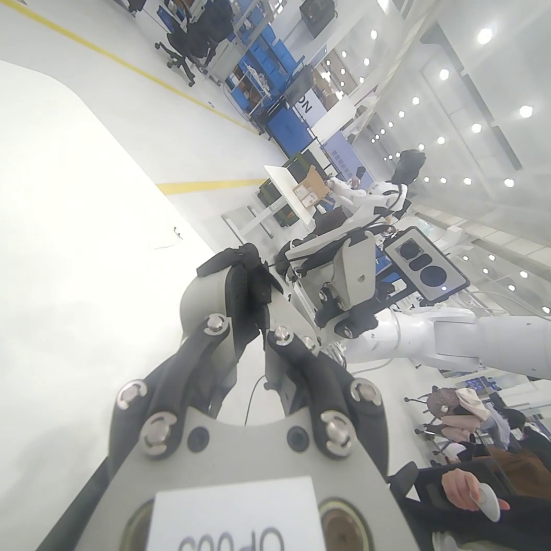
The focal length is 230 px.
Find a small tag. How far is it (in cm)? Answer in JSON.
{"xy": [268, 515], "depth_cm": 4.8}
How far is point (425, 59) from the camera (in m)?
4.62
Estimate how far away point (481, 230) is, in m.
5.06
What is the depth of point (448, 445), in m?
2.89
